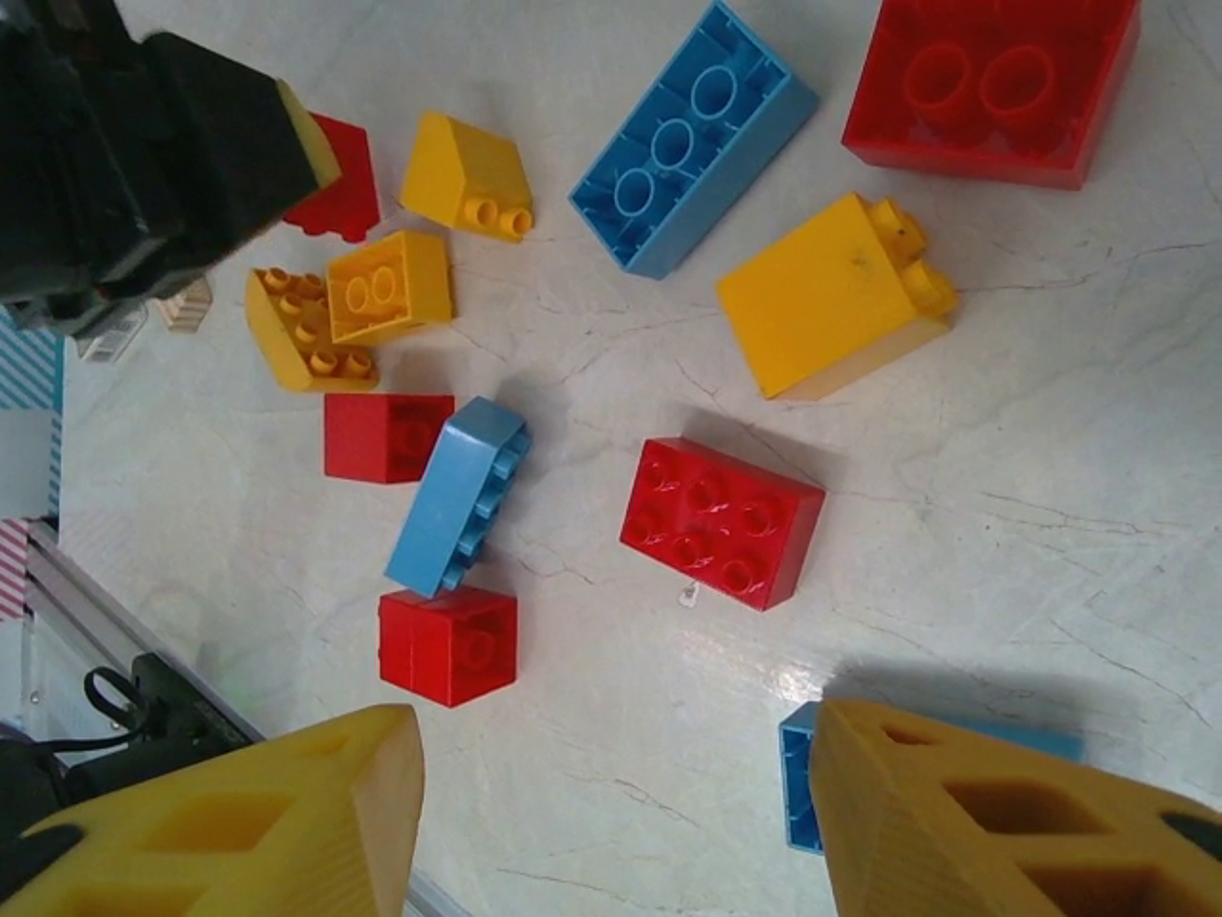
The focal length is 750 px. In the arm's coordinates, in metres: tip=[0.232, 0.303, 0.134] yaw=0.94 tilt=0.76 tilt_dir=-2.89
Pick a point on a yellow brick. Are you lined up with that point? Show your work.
Yellow brick: at (842, 297)
Going straight down, the gripper lands at: (893, 592)
Error right in the picture ≈ -0.001 m
Error up in the picture ≈ 0.070 m
Picture right, in the arm's axes = (cos(yaw), sin(yaw)) = (cos(0.94), sin(0.94)) = (0.590, 0.808)
Picture up, in the arm's axes = (-sin(yaw), cos(yaw)) = (-0.808, 0.590)
Move = error right * picture right + error up * picture up = -0.001 * (0.590, 0.808) + 0.070 * (-0.808, 0.590) = (-0.057, 0.040) m
Target = tip + move = (0.232, 0.303) + (-0.057, 0.040) = (0.175, 0.343) m
Length of the move = sqrt((-0.057)^2 + 0.040^2) = 0.070 m
Lined up (within 0.02 m)? 0.070 >= 0.02, so no
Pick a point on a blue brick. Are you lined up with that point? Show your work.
Blue brick: at (728, 104)
Going straight down, the gripper lands at: (893, 592)
Error right in the picture ≈ -0.031 m
Error up in the picture ≈ 0.124 m
Picture right, in the arm's axes = (cos(yaw), sin(yaw)) = (cos(0.94), sin(0.94)) = (0.590, 0.808)
Picture up, in the arm's axes = (-sin(yaw), cos(yaw)) = (-0.808, 0.590)
Move = error right * picture right + error up * picture up = -0.031 * (0.590, 0.808) + 0.124 * (-0.808, 0.590) = (-0.118, 0.048) m
Target = tip + move = (0.232, 0.303) + (-0.118, 0.048) = (0.114, 0.351) m
Length of the move = sqrt((-0.118)^2 + 0.048^2) = 0.127 m
Lined up (within 0.02 m)? 0.127 >= 0.02, so no
